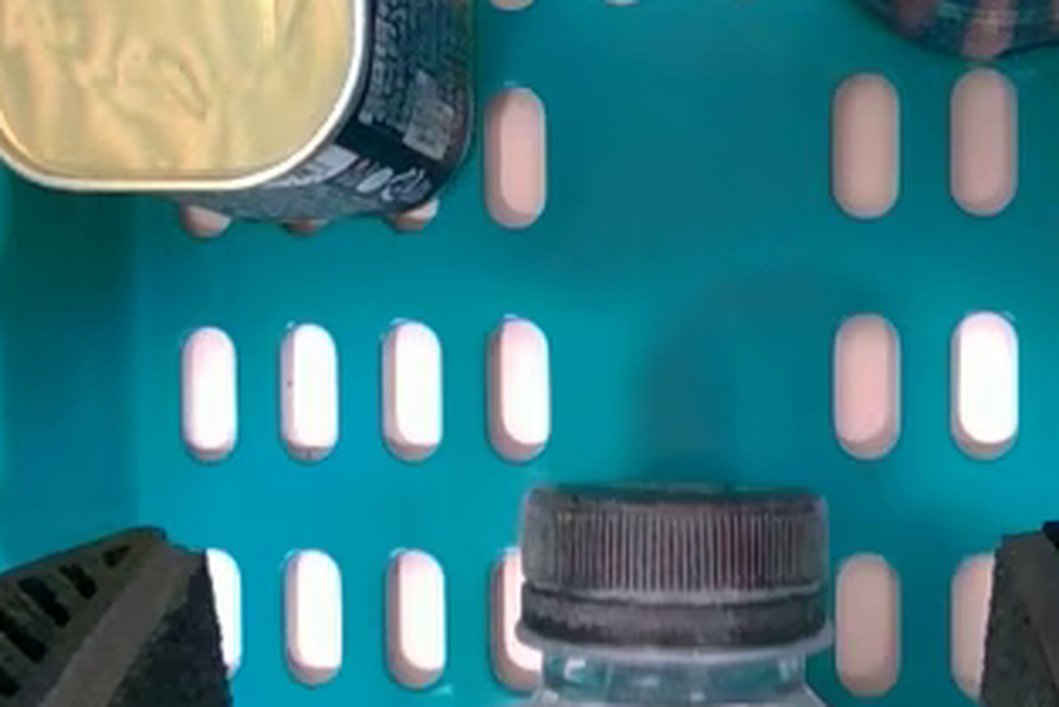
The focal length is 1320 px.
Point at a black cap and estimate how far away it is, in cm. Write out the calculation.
Pixel: (681, 569)
Endpoints: (526, 569), (823, 569)
Apparent span = 823 - 526 = 297 px
Actual span ≈ 3.8 cm
Depth = focal length · actual span / apparent span = 1320 · 3.8 / 297 = 16.9 cm
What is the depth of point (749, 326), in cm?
21.1
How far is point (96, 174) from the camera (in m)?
0.17
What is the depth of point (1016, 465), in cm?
20.7
